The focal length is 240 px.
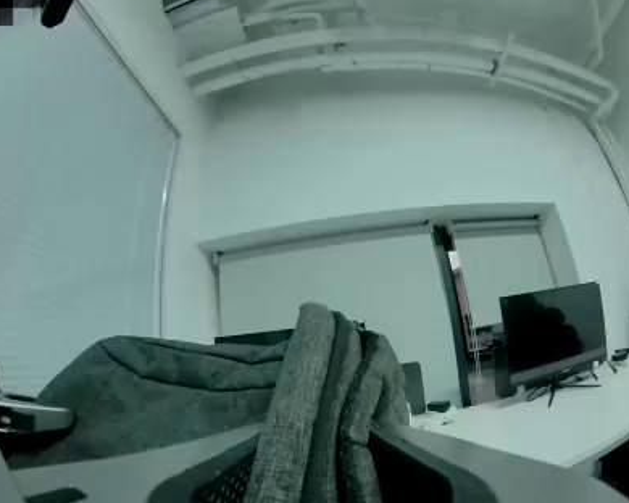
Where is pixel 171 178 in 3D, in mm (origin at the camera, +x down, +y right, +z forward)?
(-404, -737, 1200)

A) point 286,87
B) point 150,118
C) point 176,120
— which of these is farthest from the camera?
point 286,87

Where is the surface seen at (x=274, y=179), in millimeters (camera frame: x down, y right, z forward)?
(-411, -223, 1401)

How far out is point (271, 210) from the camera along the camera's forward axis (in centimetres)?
132.1

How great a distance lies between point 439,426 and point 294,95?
2.123 m

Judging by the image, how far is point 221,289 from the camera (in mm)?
1351

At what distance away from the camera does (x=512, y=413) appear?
2.003 feet

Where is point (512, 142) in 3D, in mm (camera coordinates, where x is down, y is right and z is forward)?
(-803, 1298, 1352)

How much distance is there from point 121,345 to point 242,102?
6.481 feet

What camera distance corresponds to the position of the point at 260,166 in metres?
1.456

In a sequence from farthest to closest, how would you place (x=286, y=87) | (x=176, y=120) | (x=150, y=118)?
(x=286, y=87) → (x=176, y=120) → (x=150, y=118)

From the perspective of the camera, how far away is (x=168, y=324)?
3.116ft

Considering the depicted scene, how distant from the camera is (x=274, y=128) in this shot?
157.6 cm

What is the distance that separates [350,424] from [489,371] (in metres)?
1.500

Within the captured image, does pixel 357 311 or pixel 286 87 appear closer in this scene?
pixel 357 311

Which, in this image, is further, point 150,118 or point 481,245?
point 481,245

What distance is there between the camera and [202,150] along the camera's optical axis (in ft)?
5.098

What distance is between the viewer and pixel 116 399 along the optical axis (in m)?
0.189

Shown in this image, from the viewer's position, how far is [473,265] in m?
1.270

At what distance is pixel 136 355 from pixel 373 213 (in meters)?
1.185

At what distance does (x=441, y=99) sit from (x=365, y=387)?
6.761 ft

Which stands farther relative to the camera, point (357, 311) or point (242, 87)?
point (242, 87)

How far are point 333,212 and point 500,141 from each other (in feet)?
4.136
